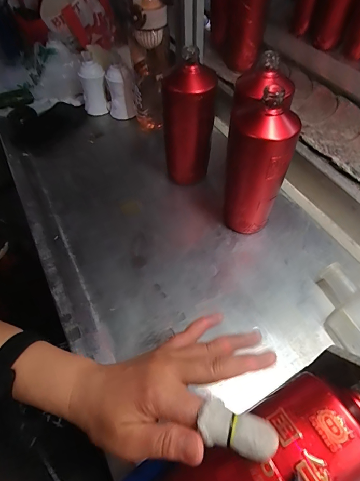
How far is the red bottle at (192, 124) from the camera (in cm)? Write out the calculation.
Opposite edges: (189, 45), (189, 185)
Physical span ≈ 22.7 cm
Span in pixels = 185 - 45 = 140 px
Focal length ≈ 320 px
Depth = focal length · physical span / span in pixels = 320 · 22.7 / 140 = 51.9 cm
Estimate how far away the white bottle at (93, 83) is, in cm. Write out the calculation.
Opposite edges: (88, 51), (95, 116)
Physical span ≈ 14.5 cm
Span in pixels = √((95 - 88)² + (116 - 51)²) = 65 px
Depth = focal length · physical span / span in pixels = 320 · 14.5 / 65 = 71.4 cm
